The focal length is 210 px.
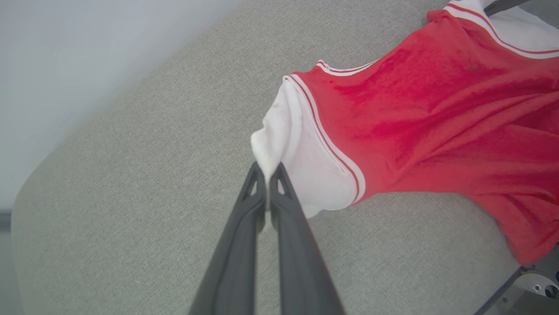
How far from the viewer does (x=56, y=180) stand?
310 millimetres

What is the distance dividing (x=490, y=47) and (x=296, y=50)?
0.768 feet

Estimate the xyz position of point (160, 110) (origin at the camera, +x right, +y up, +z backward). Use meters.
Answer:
(-0.170, 0.059, -0.306)

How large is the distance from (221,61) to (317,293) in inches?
12.81

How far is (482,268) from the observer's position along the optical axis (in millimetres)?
204

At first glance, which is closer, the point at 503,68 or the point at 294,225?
the point at 294,225

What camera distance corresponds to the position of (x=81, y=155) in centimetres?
31.2

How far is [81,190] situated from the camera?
0.289 meters

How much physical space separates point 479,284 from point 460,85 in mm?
210

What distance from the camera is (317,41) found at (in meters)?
0.291

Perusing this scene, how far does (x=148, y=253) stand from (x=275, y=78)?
26.2 cm

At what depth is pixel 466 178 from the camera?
208 millimetres

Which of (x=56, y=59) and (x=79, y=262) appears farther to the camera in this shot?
(x=56, y=59)

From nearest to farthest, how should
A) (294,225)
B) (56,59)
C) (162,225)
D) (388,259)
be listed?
1. (294,225)
2. (388,259)
3. (162,225)
4. (56,59)

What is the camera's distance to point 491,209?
20.6 centimetres

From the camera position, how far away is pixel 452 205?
0.709 ft

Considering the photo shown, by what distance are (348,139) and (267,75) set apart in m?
0.139

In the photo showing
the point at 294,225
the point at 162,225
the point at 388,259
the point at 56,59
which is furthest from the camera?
the point at 56,59

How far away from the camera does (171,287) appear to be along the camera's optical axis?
0.748 feet

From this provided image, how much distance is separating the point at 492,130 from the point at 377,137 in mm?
120

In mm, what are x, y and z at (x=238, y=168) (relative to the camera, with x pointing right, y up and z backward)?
(-47, -21, -252)

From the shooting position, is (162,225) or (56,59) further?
(56,59)

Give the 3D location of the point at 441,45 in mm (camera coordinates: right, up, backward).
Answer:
(191, 123, -240)
